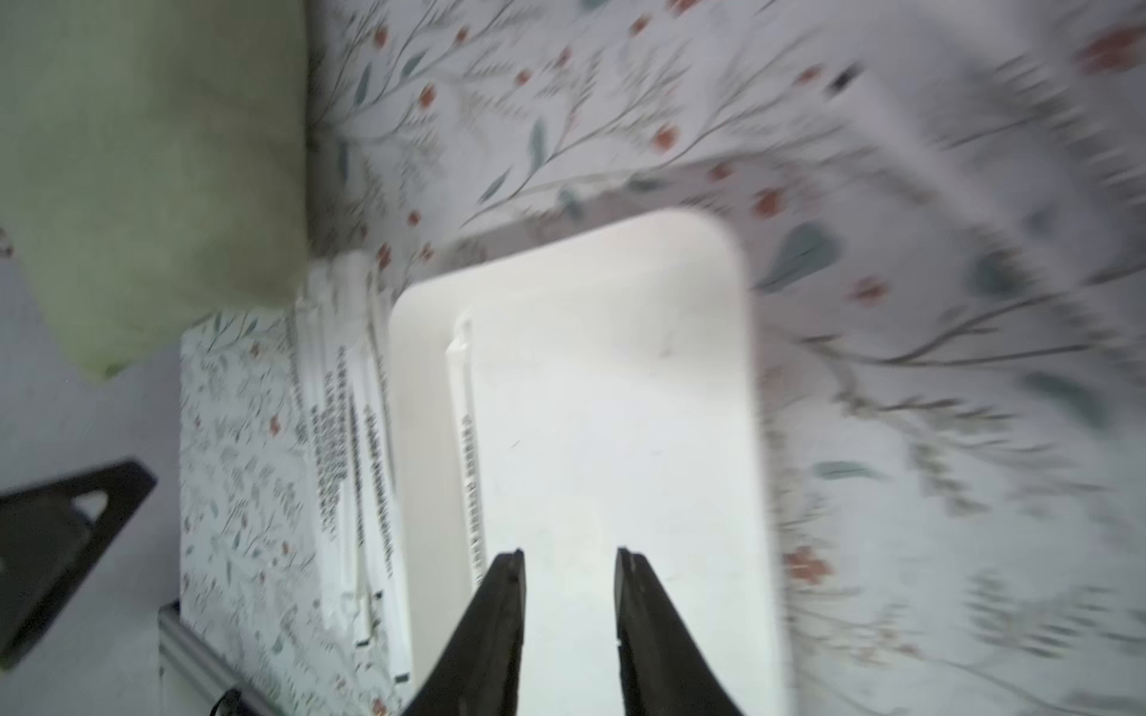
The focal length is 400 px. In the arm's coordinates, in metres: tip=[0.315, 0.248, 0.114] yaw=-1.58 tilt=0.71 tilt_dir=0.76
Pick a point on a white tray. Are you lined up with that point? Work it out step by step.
White tray: pixel (610, 336)
Spot straight below the gripper: (686, 475)
Error right in the picture ≈ -0.037 m
Error up in the picture ≈ 0.061 m
Picture right, in the arm's axes = (cos(yaw), sin(yaw)) = (cos(-1.58), sin(-1.58)) = (-0.009, -1.000)
Picture up, in the arm's axes = (-sin(yaw), cos(yaw)) = (1.000, -0.009)
Move = error right · picture right + error up · picture up = -0.037 · (-0.009, -1.000) + 0.061 · (1.000, -0.009) = (0.061, 0.036) m
Target = tip + move = (0.315, 0.248) + (0.061, 0.036) = (0.376, 0.284) m
Length of the move = √(0.061² + 0.036²) = 0.071 m
Lined up (within 0.02 m)? 0.071 ≥ 0.02, so no
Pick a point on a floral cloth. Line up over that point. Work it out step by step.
Floral cloth: pixel (511, 123)
Spot straight below the gripper: (686, 475)
Error right in the picture ≈ -0.100 m
Error up in the picture ≈ 0.179 m
Picture right, in the arm's axes = (cos(yaw), sin(yaw)) = (cos(-1.58), sin(-1.58)) = (-0.009, -1.000)
Picture up, in the arm's axes = (-sin(yaw), cos(yaw)) = (1.000, -0.009)
Move = error right · picture right + error up · picture up = -0.100 · (-0.009, -1.000) + 0.179 · (1.000, -0.009) = (0.180, 0.098) m
Target = tip + move = (0.315, 0.248) + (0.180, 0.098) = (0.495, 0.346) m
Length of the move = √(0.180² + 0.098²) = 0.205 m
Lined up already (within 0.02 m)? 0.205 ≥ 0.02, so no
